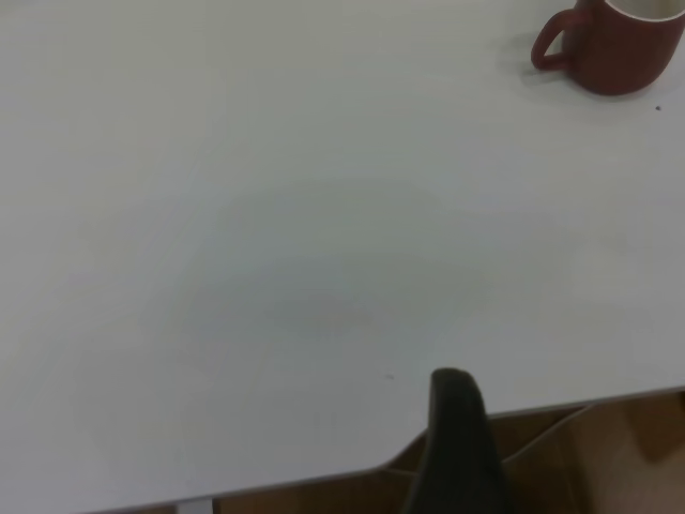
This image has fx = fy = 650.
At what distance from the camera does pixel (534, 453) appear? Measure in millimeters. 1218 mm
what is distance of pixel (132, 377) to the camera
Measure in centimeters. 47.7 cm
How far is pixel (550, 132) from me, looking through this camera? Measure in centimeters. 57.3 cm
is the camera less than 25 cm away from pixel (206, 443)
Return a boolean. false
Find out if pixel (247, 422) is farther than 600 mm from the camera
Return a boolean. false
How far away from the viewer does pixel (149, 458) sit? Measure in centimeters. 45.2 cm
